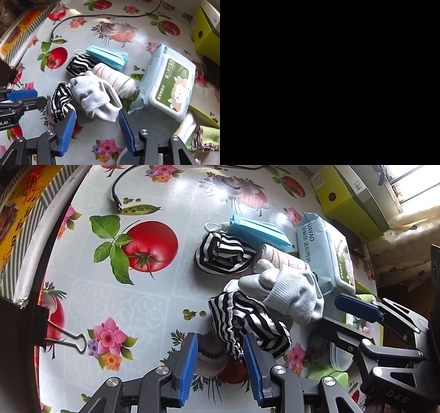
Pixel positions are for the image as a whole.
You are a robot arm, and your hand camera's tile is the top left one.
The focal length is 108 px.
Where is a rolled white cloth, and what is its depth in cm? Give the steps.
Pixel: (114, 78)
Edges: (99, 63), (133, 94)
Span in the image = sqrt((133 - 99)**2 + (94 - 63)**2) = 46 px
Real span ~ 8.2 cm
Distance = focal length * real span / span in the image = 108 * 8.2 / 46 = 19.3 cm
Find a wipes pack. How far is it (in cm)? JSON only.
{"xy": [170, 87], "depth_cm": 13.4}
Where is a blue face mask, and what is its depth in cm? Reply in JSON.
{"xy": [107, 55], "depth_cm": 20.2}
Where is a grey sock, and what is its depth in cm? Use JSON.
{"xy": [96, 99], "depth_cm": 14.5}
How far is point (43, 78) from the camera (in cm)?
25.9
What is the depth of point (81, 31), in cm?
28.4
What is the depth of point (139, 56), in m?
0.23
